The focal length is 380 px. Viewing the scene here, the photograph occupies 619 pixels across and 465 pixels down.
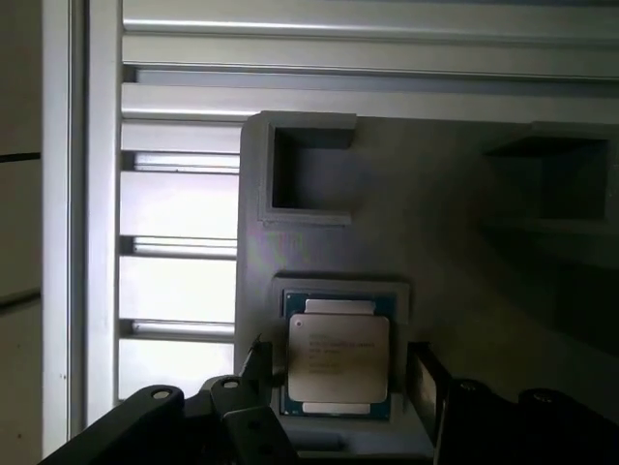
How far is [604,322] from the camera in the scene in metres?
0.144

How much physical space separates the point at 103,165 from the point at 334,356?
0.137 metres

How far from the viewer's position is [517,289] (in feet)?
0.561

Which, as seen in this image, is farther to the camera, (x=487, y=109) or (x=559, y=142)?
(x=487, y=109)

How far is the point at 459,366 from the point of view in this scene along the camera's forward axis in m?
0.174

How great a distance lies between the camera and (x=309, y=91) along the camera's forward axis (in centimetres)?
17.3

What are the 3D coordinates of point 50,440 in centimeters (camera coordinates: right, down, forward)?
(-12.6, 9.8, 18.3)

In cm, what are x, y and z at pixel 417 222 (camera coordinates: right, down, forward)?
(4.7, -0.7, 17.0)

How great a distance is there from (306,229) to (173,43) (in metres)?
0.105

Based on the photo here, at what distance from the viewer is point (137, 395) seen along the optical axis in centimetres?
10.0

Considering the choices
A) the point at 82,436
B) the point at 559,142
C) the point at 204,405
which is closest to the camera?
the point at 82,436

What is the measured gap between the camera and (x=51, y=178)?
0.578 feet

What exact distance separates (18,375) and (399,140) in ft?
4.151

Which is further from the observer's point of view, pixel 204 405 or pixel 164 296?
pixel 164 296

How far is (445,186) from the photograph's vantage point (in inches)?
6.67

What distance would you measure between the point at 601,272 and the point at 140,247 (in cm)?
19.7

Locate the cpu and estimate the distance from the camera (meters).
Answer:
(339,360), 0.159 meters

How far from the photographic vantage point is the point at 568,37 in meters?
0.171
